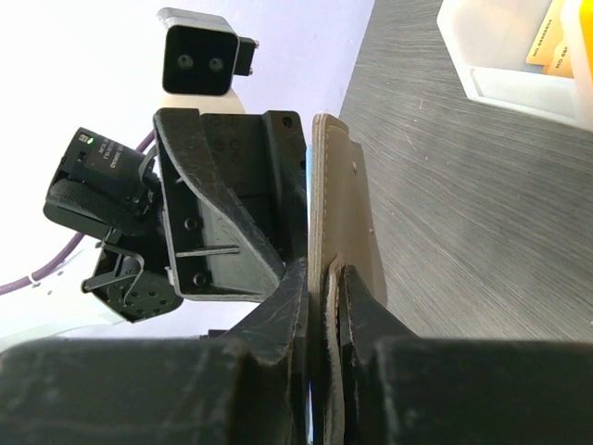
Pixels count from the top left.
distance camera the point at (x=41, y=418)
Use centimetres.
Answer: The depth is 3.2 cm.
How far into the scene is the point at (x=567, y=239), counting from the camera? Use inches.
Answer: I'd say 8.8 in.
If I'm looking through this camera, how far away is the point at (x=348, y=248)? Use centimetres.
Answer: It's roughly 14.0 cm from the lens.
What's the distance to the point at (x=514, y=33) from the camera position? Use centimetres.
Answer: Close to 26.5 cm.
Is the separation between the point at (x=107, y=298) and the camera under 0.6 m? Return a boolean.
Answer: true
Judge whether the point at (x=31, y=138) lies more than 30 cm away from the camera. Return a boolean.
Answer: true
